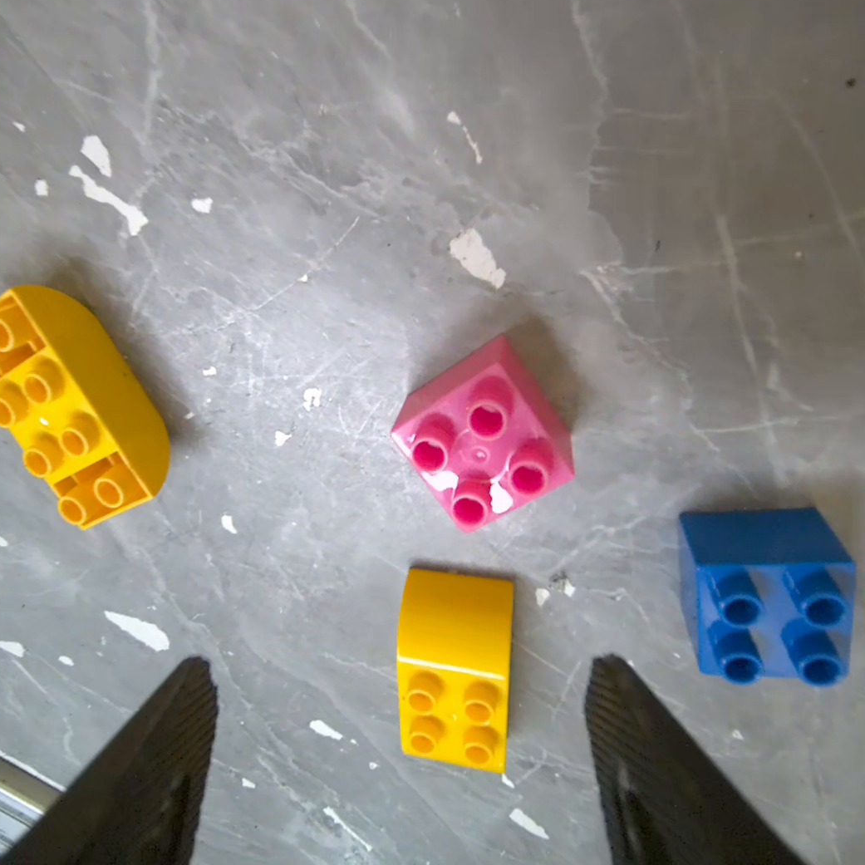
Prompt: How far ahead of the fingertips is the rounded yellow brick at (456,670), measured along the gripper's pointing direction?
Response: 0.04 m.

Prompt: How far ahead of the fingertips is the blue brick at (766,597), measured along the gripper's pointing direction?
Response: 0.03 m.

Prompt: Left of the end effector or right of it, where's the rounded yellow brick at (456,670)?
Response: Should be right.

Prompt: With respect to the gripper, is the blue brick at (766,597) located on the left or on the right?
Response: Right, judging by the image.

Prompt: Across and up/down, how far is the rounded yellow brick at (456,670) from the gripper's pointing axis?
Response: You'd move 0.02 m to the right and 0.05 m down.

